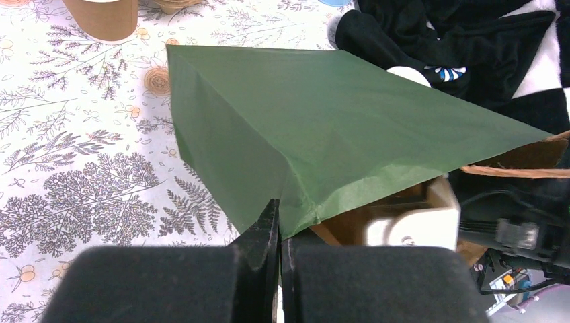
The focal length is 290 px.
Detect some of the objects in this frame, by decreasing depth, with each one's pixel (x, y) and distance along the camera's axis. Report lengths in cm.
1. black garment: [497, 54]; 42.5 cm
2. brown paper cup: [104, 20]; 30.2 cm

